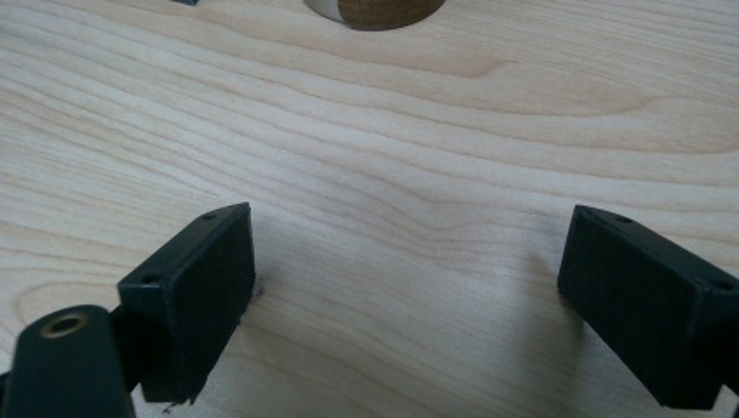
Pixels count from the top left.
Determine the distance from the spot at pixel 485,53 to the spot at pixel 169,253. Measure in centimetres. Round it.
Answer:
The spot at pixel 485,53 and the spot at pixel 169,253 are 13 centimetres apart.
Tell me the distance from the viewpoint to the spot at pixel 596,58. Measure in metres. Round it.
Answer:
From the lens, the spot at pixel 596,58 is about 0.14 metres away.
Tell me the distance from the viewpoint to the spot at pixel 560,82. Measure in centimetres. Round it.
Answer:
From the viewpoint of this photo, the spot at pixel 560,82 is 13 centimetres away.
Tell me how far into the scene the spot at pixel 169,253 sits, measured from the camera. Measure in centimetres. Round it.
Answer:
The spot at pixel 169,253 appears at a camera distance of 7 centimetres.
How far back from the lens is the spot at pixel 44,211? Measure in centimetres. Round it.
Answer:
The depth of the spot at pixel 44,211 is 11 centimetres.
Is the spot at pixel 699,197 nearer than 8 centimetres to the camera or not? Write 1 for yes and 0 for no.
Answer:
0
